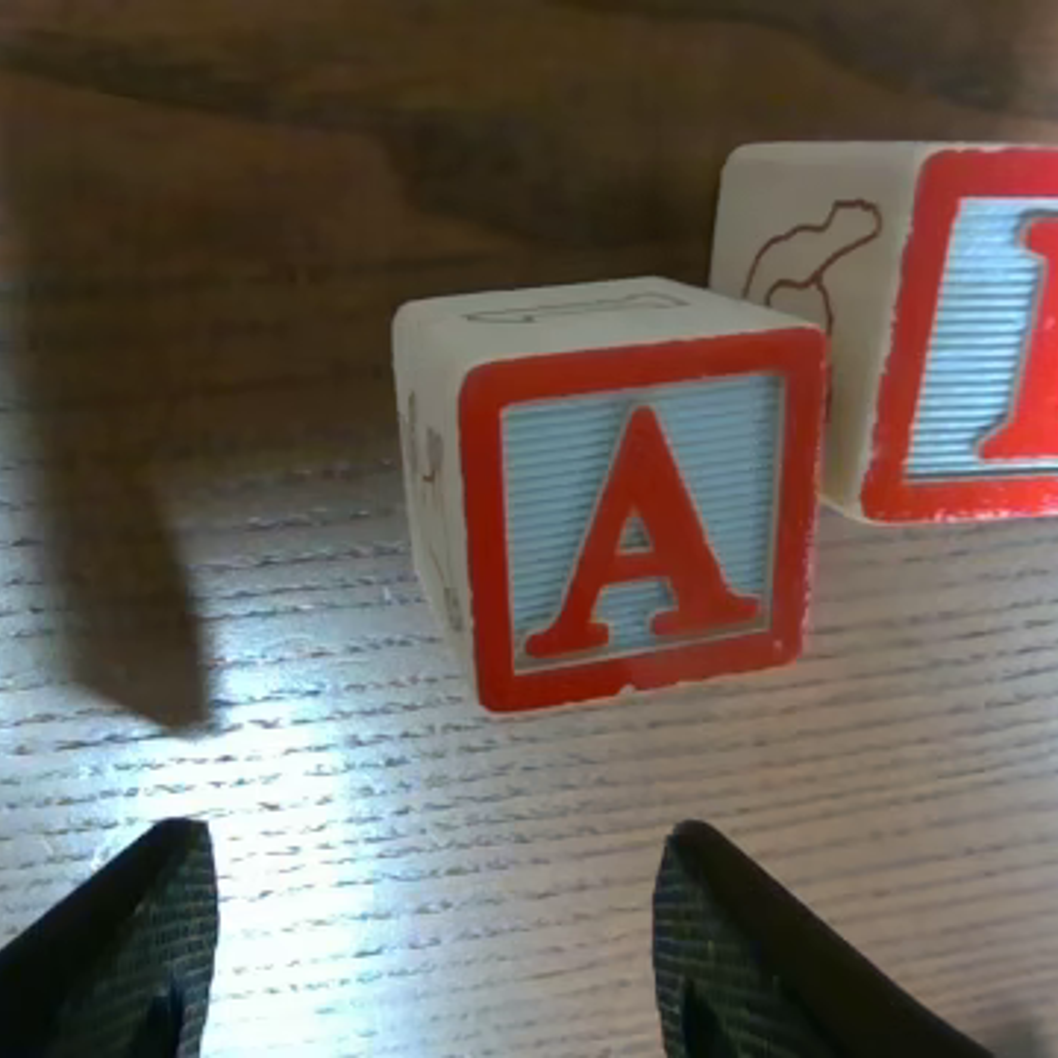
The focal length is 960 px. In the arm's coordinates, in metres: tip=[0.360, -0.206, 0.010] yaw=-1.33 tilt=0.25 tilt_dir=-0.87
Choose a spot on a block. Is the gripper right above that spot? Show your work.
Block: at (997, 268)
Going straight down, the gripper lands at: (380, 755)
Error right in the image ~ 0.043 m
Error up in the image ~ 0.058 m
Image right, in the arm's axes = (cos(yaw), sin(yaw)) = (cos(-1.33), sin(-1.33)) = (0.238, -0.971)
Image up, in the arm's axes = (-sin(yaw), cos(yaw)) = (0.971, 0.238)
Move = error right * image right + error up * image up = 0.043 * (0.238, -0.971) + 0.058 * (0.971, 0.238) = (0.067, -0.028) m
Goal = tip + move = (0.360, -0.206) + (0.067, -0.028) = (0.427, -0.234) m
Distance to move = sqrt(0.067**2 + (-0.028)**2) = 0.073 m
Lined up (within 0.02 m)? 0.073 >= 0.02, so no
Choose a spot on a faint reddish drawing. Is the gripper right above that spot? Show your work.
Faint reddish drawing: at (847, 216)
Going straight down, the gripper lands at: (380, 755)
Error right in the image ~ 0.035 m
Error up in the image ~ 0.062 m
Image right, in the arm's axes = (cos(yaw), sin(yaw)) = (cos(-1.33), sin(-1.33)) = (0.238, -0.971)
Image up, in the arm's axes = (-sin(yaw), cos(yaw)) = (0.971, 0.238)
Move = error right * image right + error up * image up = 0.035 * (0.238, -0.971) + 0.062 * (0.971, 0.238) = (0.069, -0.019) m
Goal = tip + move = (0.360, -0.206) + (0.069, -0.019) = (0.429, -0.225) m
Distance to move = sqrt(0.069**2 + (-0.019)**2) = 0.072 m
Lined up (within 0.02 m)? 0.072 >= 0.02, so no
